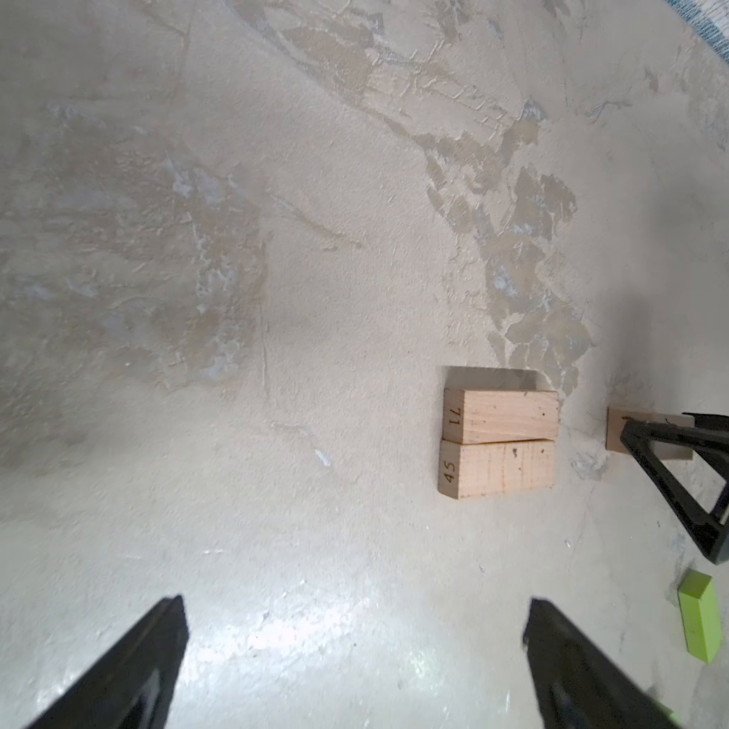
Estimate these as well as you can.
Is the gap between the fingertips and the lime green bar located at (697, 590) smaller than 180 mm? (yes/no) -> no
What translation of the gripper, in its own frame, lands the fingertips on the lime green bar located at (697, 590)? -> right by 285 mm / down by 227 mm / forward by 154 mm
